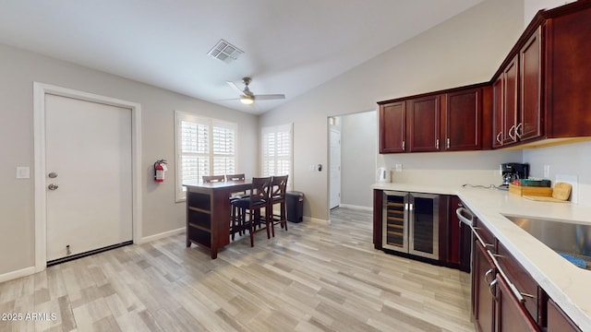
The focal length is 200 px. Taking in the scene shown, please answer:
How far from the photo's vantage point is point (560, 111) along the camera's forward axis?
1.25 m

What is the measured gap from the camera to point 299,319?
1667 millimetres

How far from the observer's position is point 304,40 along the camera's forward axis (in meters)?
2.73

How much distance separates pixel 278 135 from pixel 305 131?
30.4 inches

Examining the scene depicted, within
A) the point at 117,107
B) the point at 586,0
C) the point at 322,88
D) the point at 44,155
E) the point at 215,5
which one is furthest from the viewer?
the point at 322,88

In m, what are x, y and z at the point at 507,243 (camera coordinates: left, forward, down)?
(-0.91, 0.87, 0.33)

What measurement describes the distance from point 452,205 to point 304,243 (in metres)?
2.01

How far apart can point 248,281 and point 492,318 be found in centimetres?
195

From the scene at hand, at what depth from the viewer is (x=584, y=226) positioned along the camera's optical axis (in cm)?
111

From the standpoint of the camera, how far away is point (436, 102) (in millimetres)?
2678

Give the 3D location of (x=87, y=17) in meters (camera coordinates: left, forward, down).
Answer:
(2.00, 1.95, -1.43)

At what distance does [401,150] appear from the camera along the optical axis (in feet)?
9.74

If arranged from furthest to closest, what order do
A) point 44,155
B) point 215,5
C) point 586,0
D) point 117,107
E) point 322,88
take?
point 322,88 > point 117,107 > point 44,155 > point 215,5 > point 586,0

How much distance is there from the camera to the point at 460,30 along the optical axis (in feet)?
8.89

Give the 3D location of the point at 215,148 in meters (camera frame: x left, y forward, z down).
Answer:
(1.68, 4.27, -0.38)

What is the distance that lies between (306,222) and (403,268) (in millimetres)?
2127

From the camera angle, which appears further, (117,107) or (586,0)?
(117,107)

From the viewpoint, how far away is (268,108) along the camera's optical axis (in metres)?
4.85

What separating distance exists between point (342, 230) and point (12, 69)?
4.81 m

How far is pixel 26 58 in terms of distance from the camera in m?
2.27

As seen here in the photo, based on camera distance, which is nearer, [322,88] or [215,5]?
[215,5]

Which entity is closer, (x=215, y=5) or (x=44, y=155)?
(x=215, y=5)

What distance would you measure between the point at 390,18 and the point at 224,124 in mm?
3447
